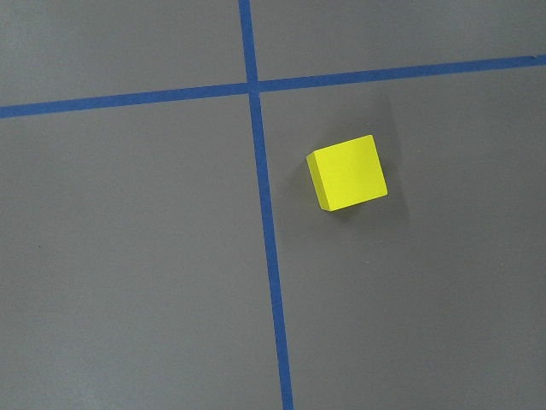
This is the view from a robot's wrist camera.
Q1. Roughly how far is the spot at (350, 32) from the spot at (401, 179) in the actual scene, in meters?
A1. 0.144 meters.

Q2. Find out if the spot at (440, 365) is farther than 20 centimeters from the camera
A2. Yes.

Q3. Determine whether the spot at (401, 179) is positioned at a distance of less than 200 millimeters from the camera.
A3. No.

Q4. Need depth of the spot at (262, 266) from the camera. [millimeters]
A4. 369 millimeters.

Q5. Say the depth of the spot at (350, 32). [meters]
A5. 0.364 meters.

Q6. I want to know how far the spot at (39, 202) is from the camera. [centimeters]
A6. 35.8 centimeters.

